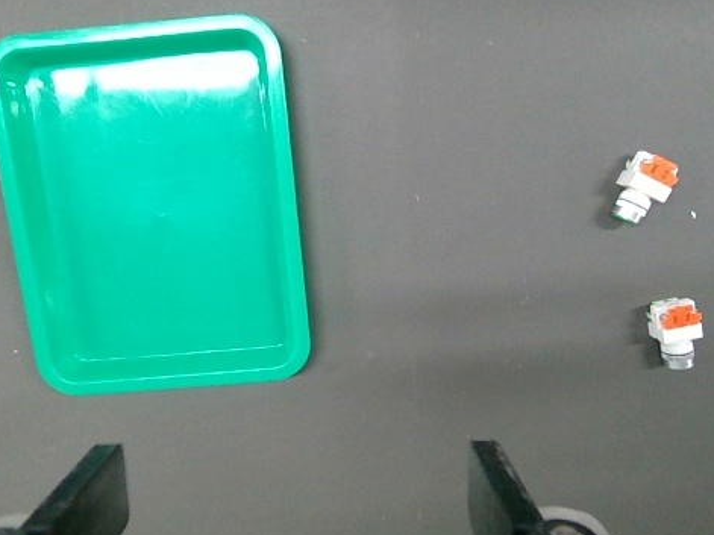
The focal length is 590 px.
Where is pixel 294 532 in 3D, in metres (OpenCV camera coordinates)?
(-0.067, 0.283, 0.625)

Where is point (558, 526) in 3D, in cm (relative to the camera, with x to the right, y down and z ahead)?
(3.7, 4.8, 11.0)

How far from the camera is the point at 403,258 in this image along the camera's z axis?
56.8 centimetres

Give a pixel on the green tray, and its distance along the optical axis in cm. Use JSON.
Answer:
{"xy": [150, 34], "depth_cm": 50.1}

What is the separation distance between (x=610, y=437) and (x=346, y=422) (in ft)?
0.888

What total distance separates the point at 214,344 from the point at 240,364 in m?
0.035

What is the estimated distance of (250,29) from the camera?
0.495 meters

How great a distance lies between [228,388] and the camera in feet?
1.939

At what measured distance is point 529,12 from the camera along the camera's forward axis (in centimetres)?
52.5

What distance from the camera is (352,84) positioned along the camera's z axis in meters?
0.534

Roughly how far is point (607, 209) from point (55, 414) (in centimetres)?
58.6

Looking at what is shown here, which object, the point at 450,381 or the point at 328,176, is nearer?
the point at 328,176

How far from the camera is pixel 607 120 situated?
54.6 centimetres

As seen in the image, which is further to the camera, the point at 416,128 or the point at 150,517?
the point at 150,517

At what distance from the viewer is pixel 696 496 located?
2.052 ft

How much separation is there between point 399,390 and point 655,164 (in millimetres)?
317

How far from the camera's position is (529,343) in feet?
1.928

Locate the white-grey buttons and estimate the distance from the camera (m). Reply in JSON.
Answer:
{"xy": [645, 185], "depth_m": 0.530}
